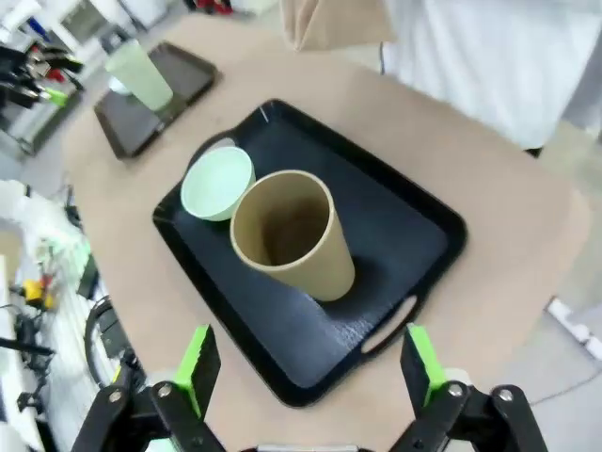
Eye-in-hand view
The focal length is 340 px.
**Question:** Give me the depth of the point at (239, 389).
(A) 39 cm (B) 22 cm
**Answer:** A

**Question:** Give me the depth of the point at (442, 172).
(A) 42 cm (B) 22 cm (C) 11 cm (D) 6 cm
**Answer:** A

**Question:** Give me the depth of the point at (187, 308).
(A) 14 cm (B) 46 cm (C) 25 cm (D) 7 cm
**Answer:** B

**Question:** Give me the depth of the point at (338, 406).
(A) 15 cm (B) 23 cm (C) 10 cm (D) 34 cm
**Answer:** D

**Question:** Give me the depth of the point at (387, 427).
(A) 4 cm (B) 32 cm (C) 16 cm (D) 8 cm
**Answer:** B

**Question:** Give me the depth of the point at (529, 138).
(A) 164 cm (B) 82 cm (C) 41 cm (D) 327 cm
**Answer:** C

